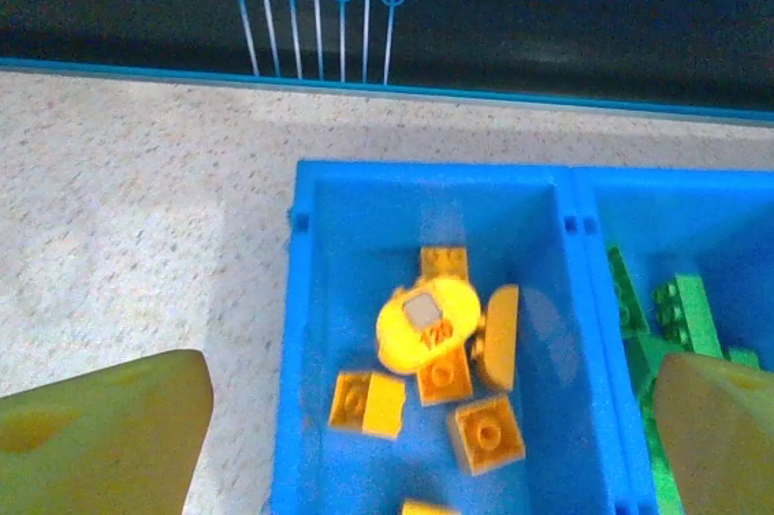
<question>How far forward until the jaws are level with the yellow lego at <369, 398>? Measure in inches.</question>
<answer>5.9</answer>
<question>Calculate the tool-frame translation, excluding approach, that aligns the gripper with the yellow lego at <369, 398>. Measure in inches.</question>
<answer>1.4 to the left; 7.0 down</answer>
